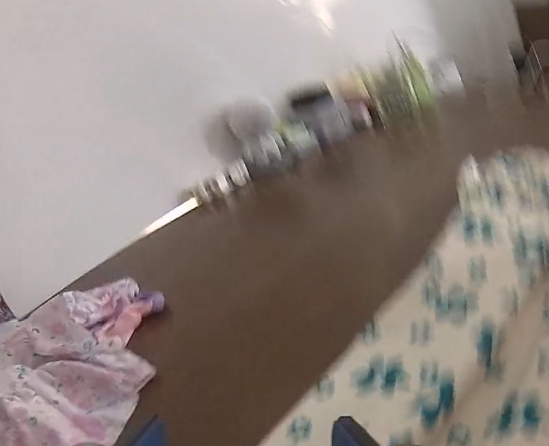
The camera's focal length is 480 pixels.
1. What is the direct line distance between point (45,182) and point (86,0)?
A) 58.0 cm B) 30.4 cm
B
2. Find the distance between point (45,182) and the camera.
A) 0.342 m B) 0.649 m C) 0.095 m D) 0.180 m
B
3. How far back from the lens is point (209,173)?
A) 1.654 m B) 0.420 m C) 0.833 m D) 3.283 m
C
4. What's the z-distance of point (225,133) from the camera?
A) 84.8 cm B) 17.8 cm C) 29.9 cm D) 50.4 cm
A
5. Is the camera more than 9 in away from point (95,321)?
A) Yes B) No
A
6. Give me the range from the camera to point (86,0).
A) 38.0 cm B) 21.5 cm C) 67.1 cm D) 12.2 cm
C
